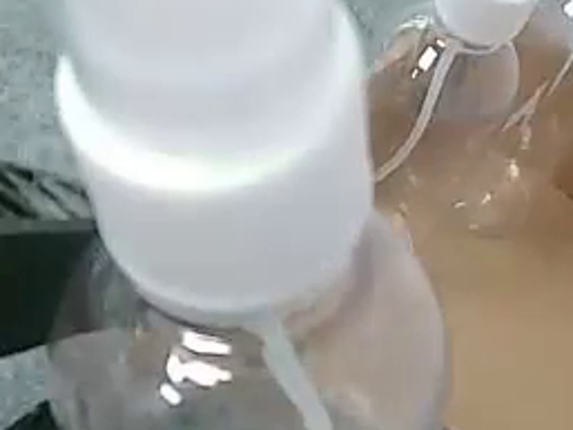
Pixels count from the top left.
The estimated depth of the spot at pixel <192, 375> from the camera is 91 mm.
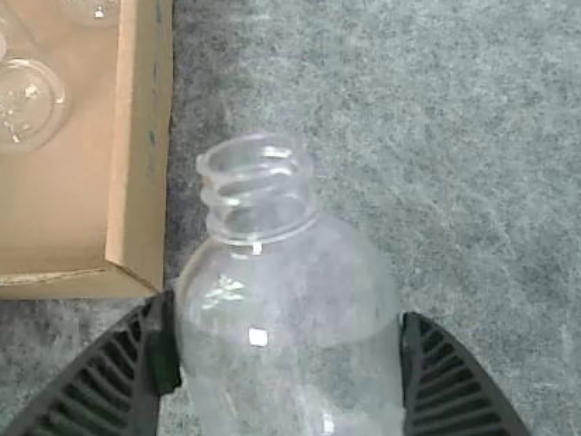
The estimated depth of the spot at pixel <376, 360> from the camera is 126 mm.
